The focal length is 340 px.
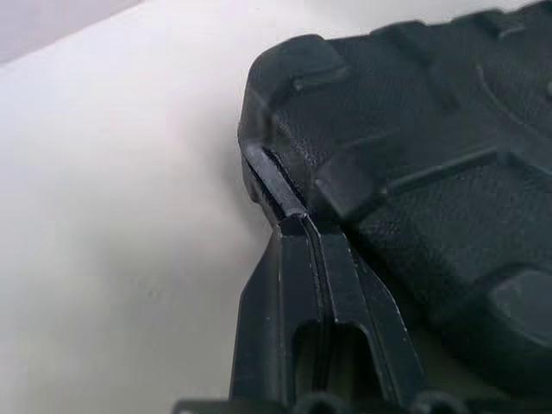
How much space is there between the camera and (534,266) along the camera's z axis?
0.069m

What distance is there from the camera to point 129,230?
0.111 metres

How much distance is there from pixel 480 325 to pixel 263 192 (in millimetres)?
68

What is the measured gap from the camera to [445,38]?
11.0cm

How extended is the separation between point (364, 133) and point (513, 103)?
0.048 meters

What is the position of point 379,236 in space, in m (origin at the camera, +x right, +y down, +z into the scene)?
(0.022, 0.006, 0.074)

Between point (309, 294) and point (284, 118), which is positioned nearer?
point (309, 294)

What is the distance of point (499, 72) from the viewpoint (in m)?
0.105

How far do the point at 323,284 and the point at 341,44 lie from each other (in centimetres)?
7.6

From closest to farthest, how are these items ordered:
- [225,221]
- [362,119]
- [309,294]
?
[309,294], [362,119], [225,221]

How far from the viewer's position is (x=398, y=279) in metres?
0.071

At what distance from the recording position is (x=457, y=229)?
0.072 metres

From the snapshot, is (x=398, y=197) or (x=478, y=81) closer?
(x=398, y=197)

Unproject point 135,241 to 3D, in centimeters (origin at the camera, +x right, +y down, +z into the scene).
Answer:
(-4.5, 1.1, 10.9)

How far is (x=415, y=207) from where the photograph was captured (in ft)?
0.247

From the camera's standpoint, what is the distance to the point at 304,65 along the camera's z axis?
0.095 meters

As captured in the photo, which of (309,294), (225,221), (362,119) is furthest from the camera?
(225,221)

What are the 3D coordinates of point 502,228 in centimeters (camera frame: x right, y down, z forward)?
(4.9, 0.4, 7.3)

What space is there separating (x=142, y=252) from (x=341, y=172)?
68 millimetres

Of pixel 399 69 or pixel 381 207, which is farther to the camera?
pixel 399 69

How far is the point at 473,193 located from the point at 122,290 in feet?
0.322

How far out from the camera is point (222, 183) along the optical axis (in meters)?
0.123

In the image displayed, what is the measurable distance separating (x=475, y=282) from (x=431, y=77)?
60mm
